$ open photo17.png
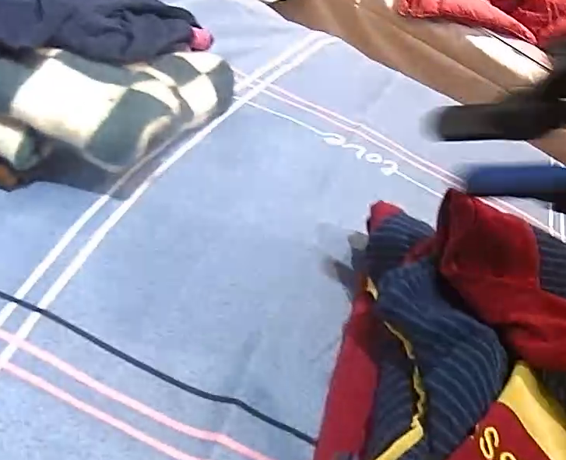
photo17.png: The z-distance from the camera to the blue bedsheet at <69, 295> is 10.5 inches.
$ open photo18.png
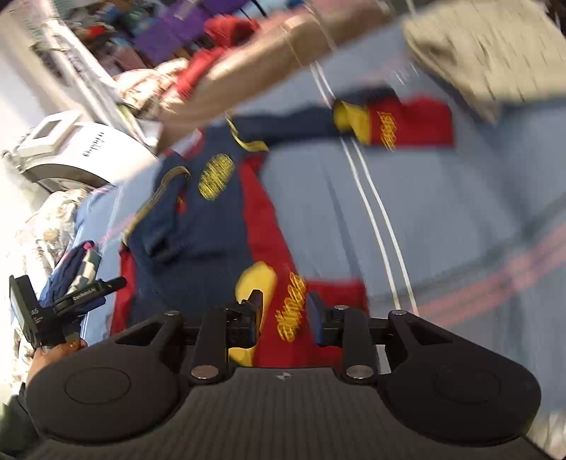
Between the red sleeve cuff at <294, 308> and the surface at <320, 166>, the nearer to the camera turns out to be the red sleeve cuff at <294, 308>.
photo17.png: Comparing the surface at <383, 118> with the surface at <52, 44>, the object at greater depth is the surface at <383, 118>.
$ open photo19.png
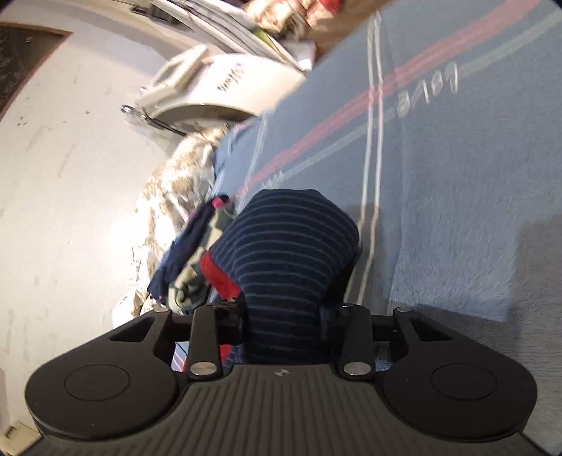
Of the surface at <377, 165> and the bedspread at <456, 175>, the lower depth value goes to the bedspread at <456, 175>.
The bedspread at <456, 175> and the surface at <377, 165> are 2.8 inches apart.
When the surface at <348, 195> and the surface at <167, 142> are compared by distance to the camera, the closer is the surface at <348, 195>.
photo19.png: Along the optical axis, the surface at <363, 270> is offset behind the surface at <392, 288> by 1.0 inches.
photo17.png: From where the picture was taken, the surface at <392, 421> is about 9.8 inches away.
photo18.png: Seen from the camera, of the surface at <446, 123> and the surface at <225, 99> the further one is the surface at <225, 99>.
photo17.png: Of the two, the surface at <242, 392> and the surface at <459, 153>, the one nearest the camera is the surface at <242, 392>.
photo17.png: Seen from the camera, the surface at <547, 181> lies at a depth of 9.6 inches.
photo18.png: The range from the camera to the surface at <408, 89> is 12.7 inches.
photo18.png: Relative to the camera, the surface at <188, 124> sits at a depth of 48.2 inches.
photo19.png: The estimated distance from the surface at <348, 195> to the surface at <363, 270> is 2.7 inches.
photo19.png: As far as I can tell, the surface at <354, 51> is 11.1 inches from the camera.
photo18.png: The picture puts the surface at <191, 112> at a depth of 46.3 inches.
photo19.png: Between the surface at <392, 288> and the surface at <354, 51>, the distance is 12.3 inches.
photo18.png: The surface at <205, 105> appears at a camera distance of 45.2 inches.
